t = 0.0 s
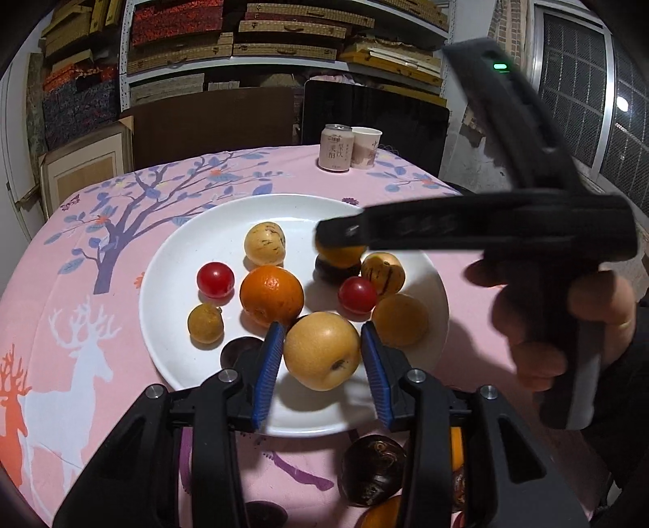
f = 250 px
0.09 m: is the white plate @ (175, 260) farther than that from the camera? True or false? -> True
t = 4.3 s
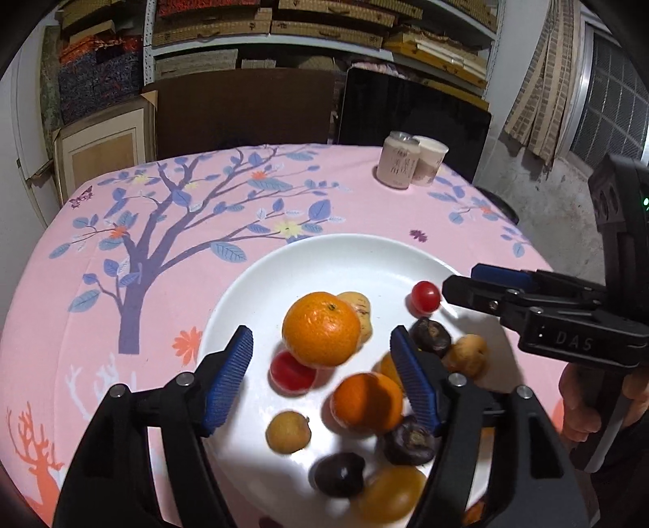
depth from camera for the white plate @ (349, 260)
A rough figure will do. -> The camera is 0.24 m from the white plate @ (349, 260).
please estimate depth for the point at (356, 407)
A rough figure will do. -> 0.12 m or so.
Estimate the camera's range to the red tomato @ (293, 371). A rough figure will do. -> Approximately 0.15 m.
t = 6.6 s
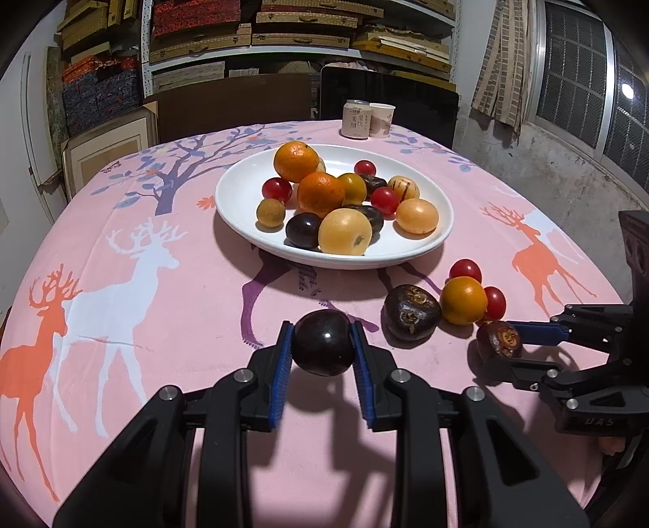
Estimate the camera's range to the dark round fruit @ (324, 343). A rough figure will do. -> Roughly 0.10 m from the viewpoint.
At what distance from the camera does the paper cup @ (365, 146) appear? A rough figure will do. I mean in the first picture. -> I'd estimate 0.46 m.
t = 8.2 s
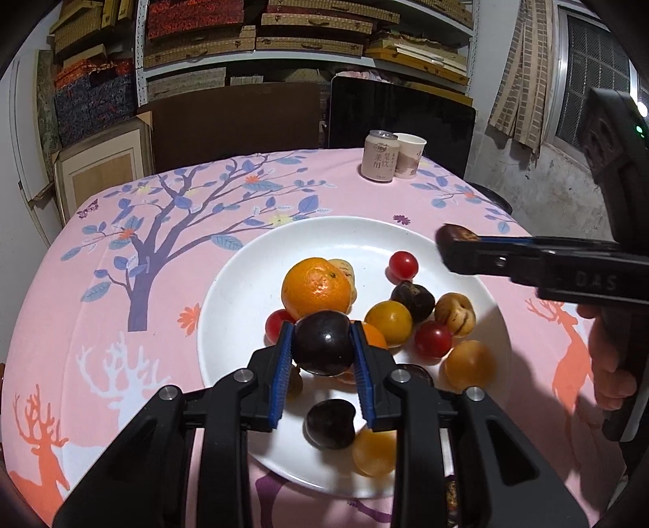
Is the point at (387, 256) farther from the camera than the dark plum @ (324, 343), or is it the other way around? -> Farther: the point at (387, 256)
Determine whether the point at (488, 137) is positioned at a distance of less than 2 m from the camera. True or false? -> True
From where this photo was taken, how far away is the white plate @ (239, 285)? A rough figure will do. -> Around 0.20 m.
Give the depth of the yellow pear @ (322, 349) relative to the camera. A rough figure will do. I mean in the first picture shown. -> Its depth is about 0.11 m.
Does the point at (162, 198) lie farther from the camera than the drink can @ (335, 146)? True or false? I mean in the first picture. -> False
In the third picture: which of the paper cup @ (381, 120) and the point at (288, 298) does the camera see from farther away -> The paper cup @ (381, 120) is farther.
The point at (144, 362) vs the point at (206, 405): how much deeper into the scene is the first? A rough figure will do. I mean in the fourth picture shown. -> The point at (144, 362) sits 0.10 m further back.
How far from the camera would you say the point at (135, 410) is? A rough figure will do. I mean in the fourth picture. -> I'd estimate 0.13 m.
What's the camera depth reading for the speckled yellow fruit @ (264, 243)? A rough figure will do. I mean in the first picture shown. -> Approximately 0.21 m.
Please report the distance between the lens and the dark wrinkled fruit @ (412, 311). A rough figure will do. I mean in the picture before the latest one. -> About 0.16 m.
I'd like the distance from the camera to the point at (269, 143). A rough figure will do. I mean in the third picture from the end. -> Maybe 1.07 m.
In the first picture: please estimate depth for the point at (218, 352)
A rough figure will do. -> Maybe 0.16 m.
